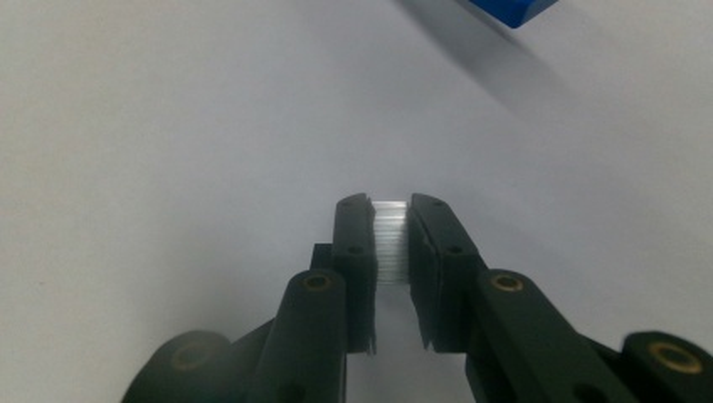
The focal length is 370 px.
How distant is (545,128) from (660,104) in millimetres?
44

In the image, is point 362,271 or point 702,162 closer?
point 362,271

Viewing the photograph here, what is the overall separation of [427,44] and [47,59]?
0.529 ft

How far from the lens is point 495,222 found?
0.413 feet

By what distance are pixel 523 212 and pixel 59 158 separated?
17.6 centimetres

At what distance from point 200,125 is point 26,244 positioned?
3.01 inches

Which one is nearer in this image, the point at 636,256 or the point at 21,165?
the point at 636,256

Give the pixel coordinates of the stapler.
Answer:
(508,12)

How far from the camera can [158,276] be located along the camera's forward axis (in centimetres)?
12.8

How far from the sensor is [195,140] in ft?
0.463

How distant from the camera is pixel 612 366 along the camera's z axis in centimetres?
5.8

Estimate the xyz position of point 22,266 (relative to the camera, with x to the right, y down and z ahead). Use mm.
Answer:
(-120, 24, 131)

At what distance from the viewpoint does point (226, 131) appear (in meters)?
0.142

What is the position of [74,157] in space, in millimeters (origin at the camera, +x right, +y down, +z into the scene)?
(-110, -17, 142)

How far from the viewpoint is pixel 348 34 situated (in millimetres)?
150

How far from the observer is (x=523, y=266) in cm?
12.2

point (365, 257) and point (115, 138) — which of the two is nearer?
point (365, 257)

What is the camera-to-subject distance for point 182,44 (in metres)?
0.154
